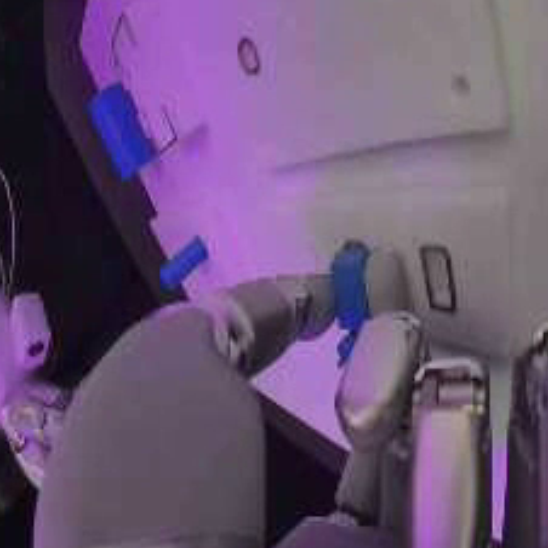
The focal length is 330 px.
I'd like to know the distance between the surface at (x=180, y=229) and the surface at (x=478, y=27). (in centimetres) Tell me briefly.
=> The surface at (x=180, y=229) and the surface at (x=478, y=27) are 26.1cm apart.
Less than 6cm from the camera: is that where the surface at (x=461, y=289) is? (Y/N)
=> N.
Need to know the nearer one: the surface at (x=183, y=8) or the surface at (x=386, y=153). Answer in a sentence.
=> Between the surface at (x=183, y=8) and the surface at (x=386, y=153), the one more in the foreground is the surface at (x=386, y=153).
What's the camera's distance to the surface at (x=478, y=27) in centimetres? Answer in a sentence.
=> From where the picture was taken, the surface at (x=478, y=27) is about 6.3cm away.
